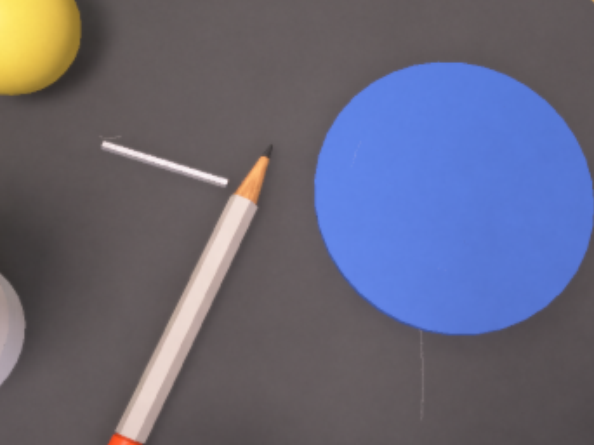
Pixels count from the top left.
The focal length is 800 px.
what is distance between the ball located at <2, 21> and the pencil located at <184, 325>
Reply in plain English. Somewhere around 10.0 centimeters.
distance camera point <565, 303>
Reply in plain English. 25.3 centimeters, roughly.
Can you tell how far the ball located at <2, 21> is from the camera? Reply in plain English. Roughly 23.1 centimeters from the viewpoint.
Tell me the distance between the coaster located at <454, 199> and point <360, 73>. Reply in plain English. It comes to 5.5 centimeters.
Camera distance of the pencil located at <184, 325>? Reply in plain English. Looks like 24.1 centimeters.
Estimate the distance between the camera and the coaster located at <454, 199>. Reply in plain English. Roughly 25.8 centimeters from the viewpoint.
